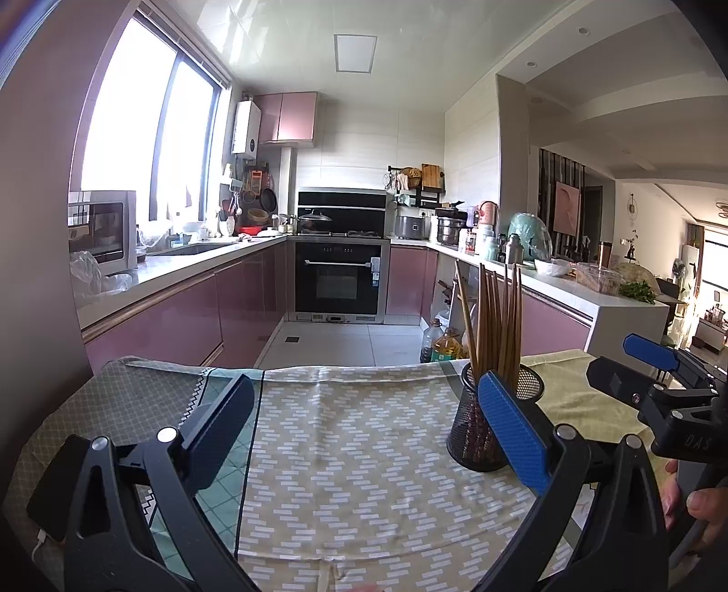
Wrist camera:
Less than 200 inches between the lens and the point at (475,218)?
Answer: Yes
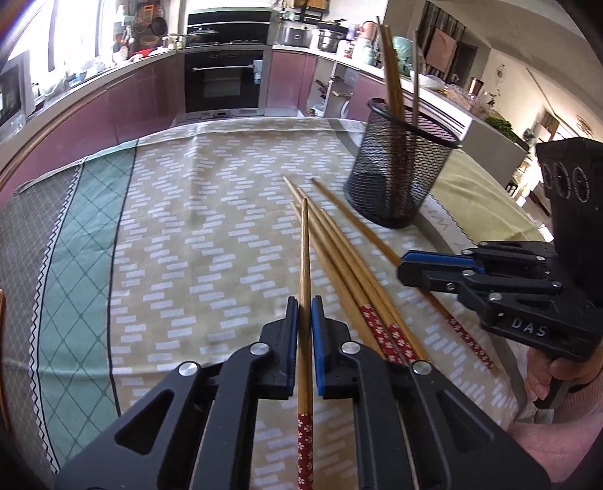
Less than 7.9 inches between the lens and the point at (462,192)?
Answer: No
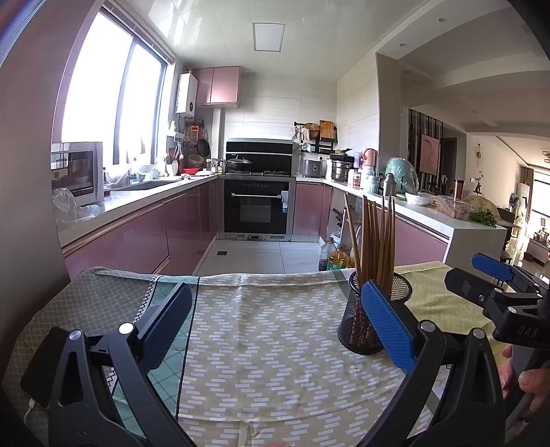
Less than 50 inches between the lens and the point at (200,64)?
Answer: No
